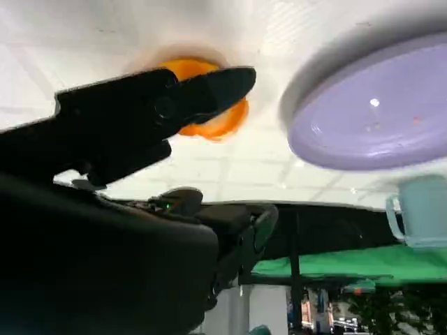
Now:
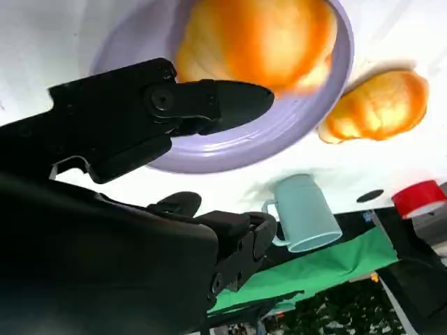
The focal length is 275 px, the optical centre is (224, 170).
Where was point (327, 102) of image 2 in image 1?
out of view
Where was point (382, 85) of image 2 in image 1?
out of view
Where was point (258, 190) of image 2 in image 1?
[383, 182]
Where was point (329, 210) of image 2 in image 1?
out of view
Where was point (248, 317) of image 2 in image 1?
[326, 286]
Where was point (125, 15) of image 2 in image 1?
[342, 57]
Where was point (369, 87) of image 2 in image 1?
out of view
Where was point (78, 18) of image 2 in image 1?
[306, 60]
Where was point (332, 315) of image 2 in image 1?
[407, 304]
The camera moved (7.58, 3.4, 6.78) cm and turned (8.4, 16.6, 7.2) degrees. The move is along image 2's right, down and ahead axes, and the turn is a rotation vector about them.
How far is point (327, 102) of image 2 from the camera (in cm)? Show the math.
Same point in image 1: out of view, so can't triangulate
Depth by eye: about 24.3 cm
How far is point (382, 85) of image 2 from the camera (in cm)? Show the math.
Same point in image 1: out of view, so can't triangulate
Depth by eye: about 24.6 cm
